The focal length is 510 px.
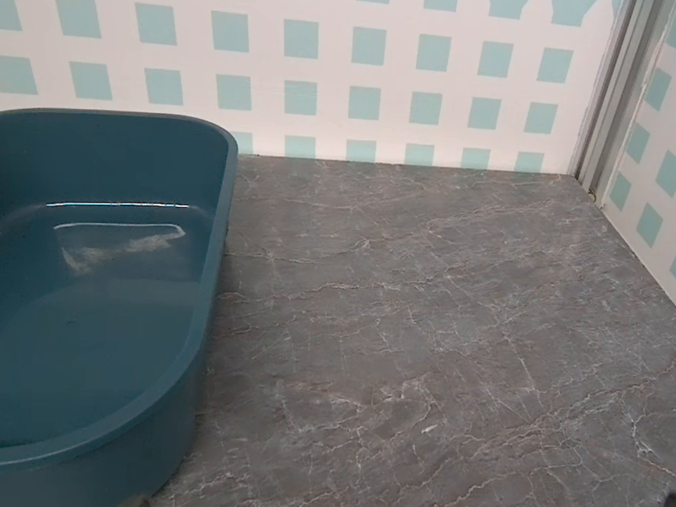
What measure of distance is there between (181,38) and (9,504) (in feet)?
1.231

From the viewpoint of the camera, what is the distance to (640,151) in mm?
444

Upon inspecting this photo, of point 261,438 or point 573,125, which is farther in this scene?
point 573,125

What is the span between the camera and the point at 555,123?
49.3 cm

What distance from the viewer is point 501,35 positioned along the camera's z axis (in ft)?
1.468

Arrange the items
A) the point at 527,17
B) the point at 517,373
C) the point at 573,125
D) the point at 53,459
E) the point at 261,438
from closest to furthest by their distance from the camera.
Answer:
the point at 53,459 < the point at 261,438 < the point at 517,373 < the point at 527,17 < the point at 573,125

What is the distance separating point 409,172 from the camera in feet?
1.510

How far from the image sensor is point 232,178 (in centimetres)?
29.5

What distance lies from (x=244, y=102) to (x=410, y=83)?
0.156 meters

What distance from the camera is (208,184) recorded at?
364mm

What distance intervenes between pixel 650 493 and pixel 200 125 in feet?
1.069

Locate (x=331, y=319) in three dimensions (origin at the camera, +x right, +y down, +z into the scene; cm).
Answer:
(-0.1, 3.7, 30.7)

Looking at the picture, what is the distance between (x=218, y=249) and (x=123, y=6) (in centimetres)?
30.2

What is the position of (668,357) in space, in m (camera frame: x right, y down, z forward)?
(0.207, 0.061, 0.292)

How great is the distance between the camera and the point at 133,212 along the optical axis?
373 millimetres

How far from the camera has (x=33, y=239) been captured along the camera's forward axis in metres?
0.348

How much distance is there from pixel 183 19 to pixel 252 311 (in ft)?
0.887

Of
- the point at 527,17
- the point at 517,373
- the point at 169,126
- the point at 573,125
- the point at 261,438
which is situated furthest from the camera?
the point at 573,125

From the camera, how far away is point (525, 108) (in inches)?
19.09

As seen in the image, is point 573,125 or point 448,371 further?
point 573,125

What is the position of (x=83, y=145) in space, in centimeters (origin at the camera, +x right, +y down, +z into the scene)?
(-16.3, -6.7, 35.6)

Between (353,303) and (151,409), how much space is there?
0.160 metres

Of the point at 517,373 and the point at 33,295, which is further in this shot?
the point at 33,295
